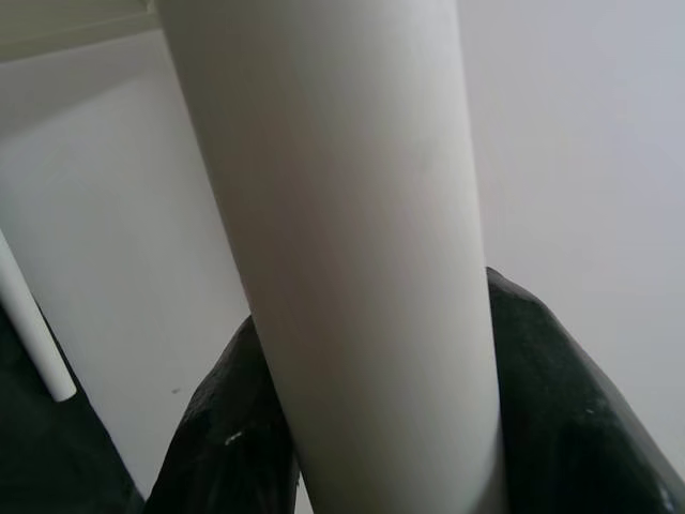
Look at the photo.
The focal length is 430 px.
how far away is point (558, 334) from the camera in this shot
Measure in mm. 64 millimeters
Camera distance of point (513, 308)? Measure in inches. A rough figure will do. 3 inches
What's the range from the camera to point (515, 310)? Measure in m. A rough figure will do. 0.07 meters
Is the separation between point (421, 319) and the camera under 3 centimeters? no
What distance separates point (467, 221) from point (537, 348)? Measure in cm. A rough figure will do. 2 centimeters
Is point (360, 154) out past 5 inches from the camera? no
